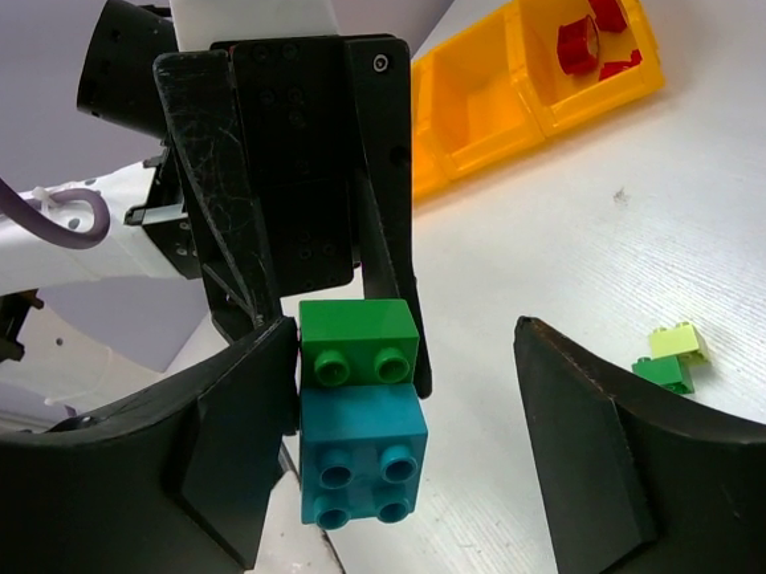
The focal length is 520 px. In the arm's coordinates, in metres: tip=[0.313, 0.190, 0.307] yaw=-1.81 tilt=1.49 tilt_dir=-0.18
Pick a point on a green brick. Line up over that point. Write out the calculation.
Green brick: at (359, 342)
Going straight down, the gripper lands at: (403, 326)
Error right in the picture ≈ -0.003 m
Error up in the picture ≈ -0.010 m
Picture right, in the arm's axes = (cos(yaw), sin(yaw)) = (cos(-1.81), sin(-1.81)) = (-0.237, -0.972)
Picture up, in the arm's axes = (-sin(yaw), cos(yaw)) = (0.972, -0.237)
Move = error right * picture right + error up * picture up = -0.003 * (-0.237, -0.972) + (-0.010) * (0.972, -0.237) = (-0.009, 0.005) m
Target = tip + move = (0.313, 0.190) + (-0.009, 0.005) = (0.304, 0.195) m
Distance to move = sqrt((-0.009)^2 + 0.005^2) = 0.010 m
Lined up to begin with (within 0.02 m)? 0.010 < 0.02, so yes
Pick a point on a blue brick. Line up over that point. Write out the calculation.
Blue brick: at (362, 434)
Going straight down, the gripper lands at: (403, 326)
Error right in the picture ≈ -0.005 m
Error up in the picture ≈ -0.032 m
Picture right, in the arm's axes = (cos(yaw), sin(yaw)) = (cos(-1.81), sin(-1.81)) = (-0.237, -0.972)
Picture up, in the arm's axes = (-sin(yaw), cos(yaw)) = (0.972, -0.237)
Move = error right * picture right + error up * picture up = -0.005 * (-0.237, -0.972) + (-0.032) * (0.972, -0.237) = (-0.030, 0.012) m
Target = tip + move = (0.313, 0.190) + (-0.030, 0.012) = (0.283, 0.202) m
Distance to move = sqrt((-0.030)^2 + 0.012^2) = 0.032 m
Lined up to begin with (within 0.02 m)? 0.032 >= 0.02, so no
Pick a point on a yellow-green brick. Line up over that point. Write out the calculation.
Yellow-green brick: at (680, 341)
Going straight down, the gripper lands at: (403, 326)
Error right in the picture ≈ 0.030 m
Error up in the picture ≈ 0.093 m (measured in the arm's xy plane; from this camera angle, the point appears below the landing spot)
Picture right, in the arm's axes = (cos(yaw), sin(yaw)) = (cos(-1.81), sin(-1.81)) = (-0.237, -0.972)
Picture up, in the arm's axes = (-sin(yaw), cos(yaw)) = (0.972, -0.237)
Move = error right * picture right + error up * picture up = 0.030 * (-0.237, -0.972) + 0.093 * (0.972, -0.237) = (0.083, -0.051) m
Target = tip + move = (0.313, 0.190) + (0.083, -0.051) = (0.396, 0.139) m
Distance to move = sqrt(0.083^2 + (-0.051)^2) = 0.097 m
Lined up to begin with (within 0.02 m)? 0.097 >= 0.02, so no
